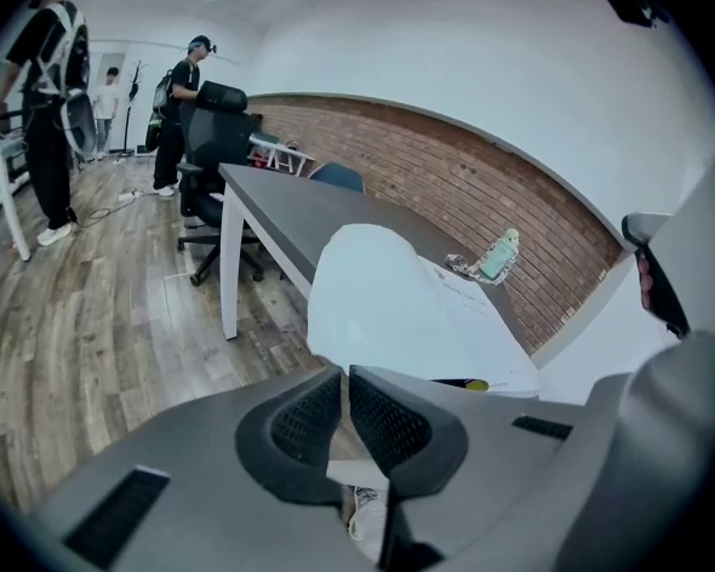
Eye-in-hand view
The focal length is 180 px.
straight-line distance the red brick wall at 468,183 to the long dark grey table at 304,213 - 133.4 cm
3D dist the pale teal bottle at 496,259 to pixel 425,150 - 105.2 cm
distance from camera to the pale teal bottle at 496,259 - 73.1 cm
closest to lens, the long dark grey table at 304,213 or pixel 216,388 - the long dark grey table at 304,213
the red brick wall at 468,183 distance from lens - 111.2 cm
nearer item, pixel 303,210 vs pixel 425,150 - pixel 303,210
